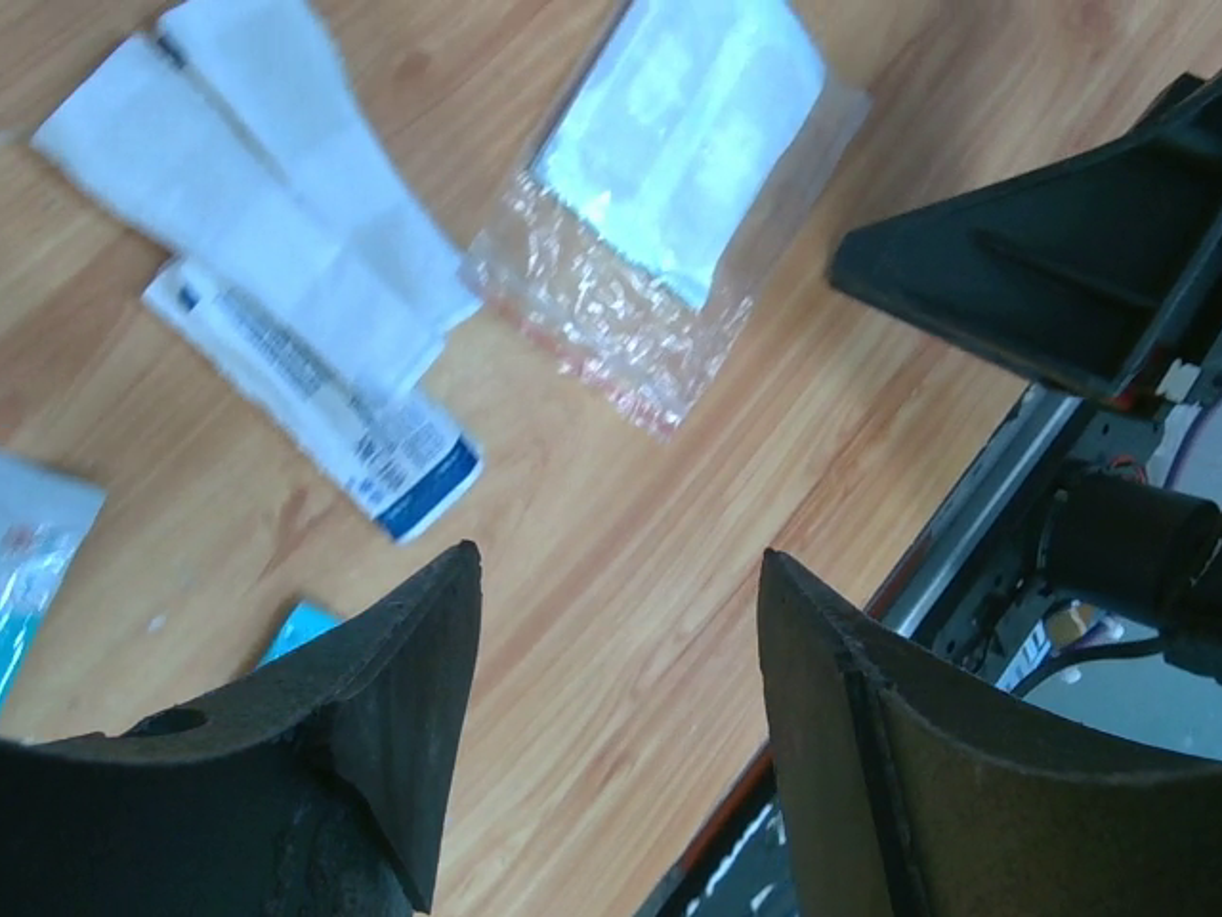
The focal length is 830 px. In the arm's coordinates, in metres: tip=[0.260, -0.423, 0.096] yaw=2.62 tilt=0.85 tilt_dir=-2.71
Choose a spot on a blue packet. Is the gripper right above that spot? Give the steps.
Blue packet: at (21, 511)
Where the gripper would land: (448, 474)
Error right in the image ≈ -0.089 m
Error up in the image ≈ 0.003 m
Image right, in the arm's axes = (cos(yaw), sin(yaw)) = (cos(2.62), sin(2.62)) = (-0.867, 0.498)
Image up, in the arm's axes = (-sin(yaw), cos(yaw)) = (-0.498, -0.867)
Move = error right × image right + error up × image up = -0.089 × (-0.867, 0.498) + 0.003 × (-0.498, -0.867) = (0.076, -0.047) m
Target = tip + move = (0.260, -0.423) + (0.076, -0.047) = (0.336, -0.470) m
Length of the move = √(0.076² + (-0.047)²) = 0.089 m
Lined up (within 0.02 m)? 0.089 ≥ 0.02, so no
